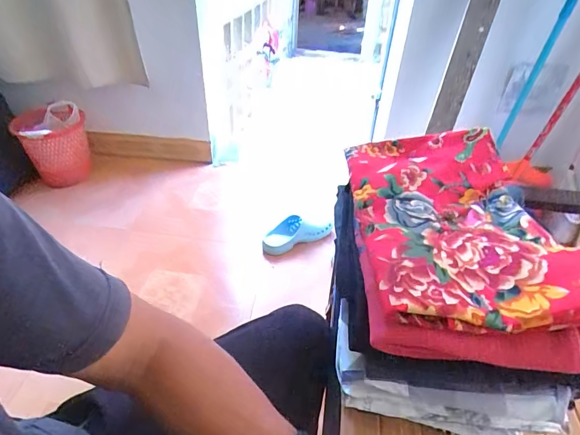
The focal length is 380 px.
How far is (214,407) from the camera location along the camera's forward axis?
0.956 ft

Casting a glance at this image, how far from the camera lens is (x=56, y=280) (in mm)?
244

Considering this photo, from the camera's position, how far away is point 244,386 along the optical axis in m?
0.320

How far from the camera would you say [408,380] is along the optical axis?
400 millimetres

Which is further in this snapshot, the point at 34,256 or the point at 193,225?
the point at 193,225

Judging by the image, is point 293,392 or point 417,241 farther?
point 293,392

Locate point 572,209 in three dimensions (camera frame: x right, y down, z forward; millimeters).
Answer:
(440, -13, 619)

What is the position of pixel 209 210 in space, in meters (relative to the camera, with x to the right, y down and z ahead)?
(-0.303, -0.027, 1.386)

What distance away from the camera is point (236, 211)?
138.4cm

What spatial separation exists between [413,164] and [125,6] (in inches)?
46.06

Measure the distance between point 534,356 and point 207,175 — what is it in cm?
141.2

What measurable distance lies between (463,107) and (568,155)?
0.415m

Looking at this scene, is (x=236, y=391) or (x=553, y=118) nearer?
(x=236, y=391)

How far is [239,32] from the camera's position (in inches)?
65.38

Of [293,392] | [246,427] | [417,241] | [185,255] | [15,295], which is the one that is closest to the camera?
[15,295]

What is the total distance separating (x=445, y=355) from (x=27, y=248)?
0.346m

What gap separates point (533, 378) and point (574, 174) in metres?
1.286

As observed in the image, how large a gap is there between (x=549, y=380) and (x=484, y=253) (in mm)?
127

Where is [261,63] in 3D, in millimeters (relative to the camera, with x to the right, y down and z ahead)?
(-193, -1029, 2504)

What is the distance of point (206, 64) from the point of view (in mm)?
2084

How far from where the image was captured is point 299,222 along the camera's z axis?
1.317 metres

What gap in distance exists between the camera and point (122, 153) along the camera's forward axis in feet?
5.483

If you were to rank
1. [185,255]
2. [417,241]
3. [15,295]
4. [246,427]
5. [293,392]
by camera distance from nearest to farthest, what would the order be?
[15,295], [246,427], [417,241], [293,392], [185,255]
